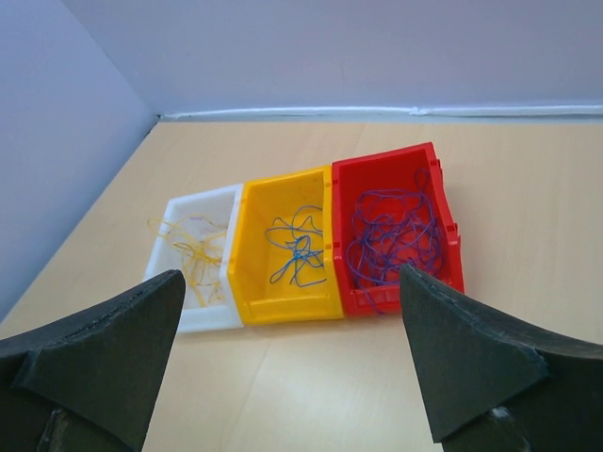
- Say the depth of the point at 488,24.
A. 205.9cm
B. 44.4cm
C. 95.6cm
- B
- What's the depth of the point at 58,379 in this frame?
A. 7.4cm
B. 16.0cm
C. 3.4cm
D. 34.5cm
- A
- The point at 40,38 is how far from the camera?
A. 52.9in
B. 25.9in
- B
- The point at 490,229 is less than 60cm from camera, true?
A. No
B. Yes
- B
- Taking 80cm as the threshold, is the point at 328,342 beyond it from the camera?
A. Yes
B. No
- B
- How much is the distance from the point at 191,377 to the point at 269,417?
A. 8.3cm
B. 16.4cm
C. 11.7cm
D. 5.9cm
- C
